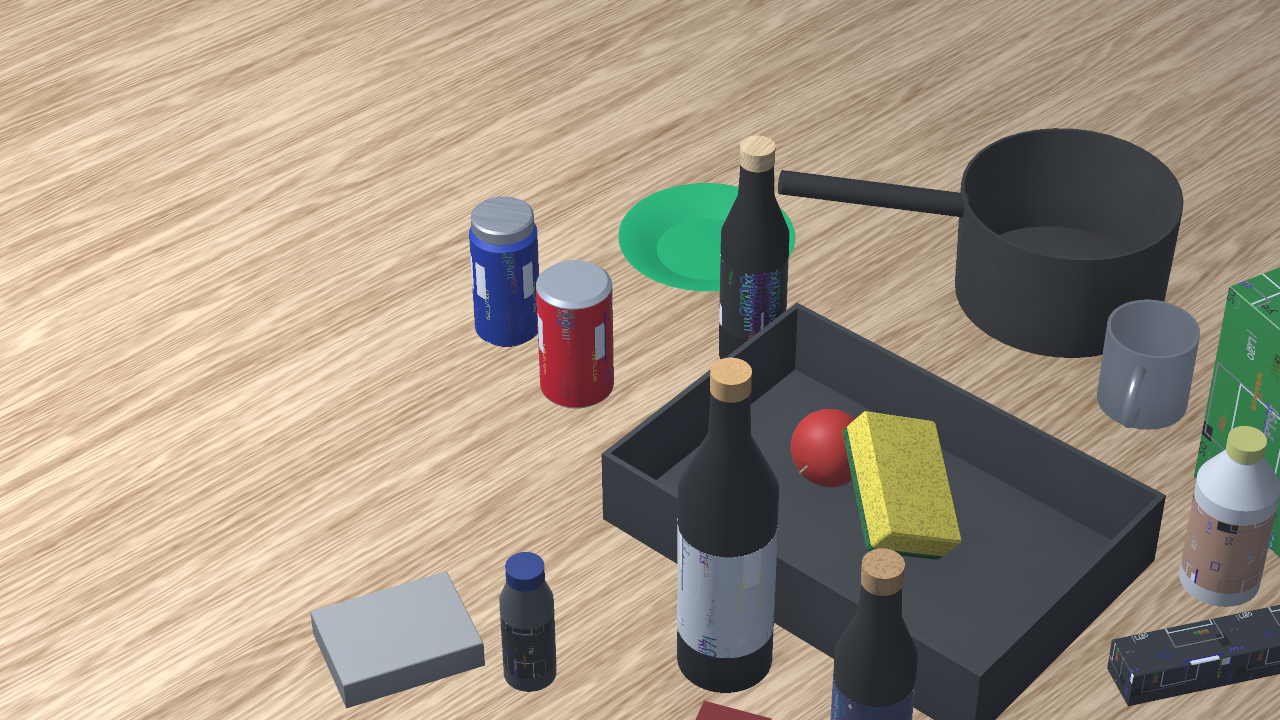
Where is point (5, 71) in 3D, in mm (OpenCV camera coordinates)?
(-666, -303, 2654)

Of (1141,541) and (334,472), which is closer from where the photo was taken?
(1141,541)

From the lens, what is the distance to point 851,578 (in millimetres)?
2076

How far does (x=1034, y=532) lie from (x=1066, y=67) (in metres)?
0.706

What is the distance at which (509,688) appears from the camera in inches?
78.37

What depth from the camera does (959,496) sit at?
214.9 cm

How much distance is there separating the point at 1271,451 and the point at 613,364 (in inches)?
22.60

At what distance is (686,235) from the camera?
2426mm

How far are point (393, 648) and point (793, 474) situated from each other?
396 millimetres

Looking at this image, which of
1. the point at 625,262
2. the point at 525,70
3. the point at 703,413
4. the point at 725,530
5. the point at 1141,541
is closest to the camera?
the point at 725,530

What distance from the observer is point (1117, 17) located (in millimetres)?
2719

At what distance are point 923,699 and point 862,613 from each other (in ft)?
0.653

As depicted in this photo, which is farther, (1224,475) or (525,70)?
(525,70)

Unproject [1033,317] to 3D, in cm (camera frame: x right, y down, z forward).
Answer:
(35.3, -3.8, 226.9)

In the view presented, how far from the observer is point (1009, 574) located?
6.819 ft

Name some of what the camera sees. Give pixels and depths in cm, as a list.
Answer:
- jar [504,271]: 224.3 cm
- bottle [727,545]: 188.0 cm

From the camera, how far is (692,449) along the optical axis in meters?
2.193

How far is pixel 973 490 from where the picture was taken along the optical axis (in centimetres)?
215.5
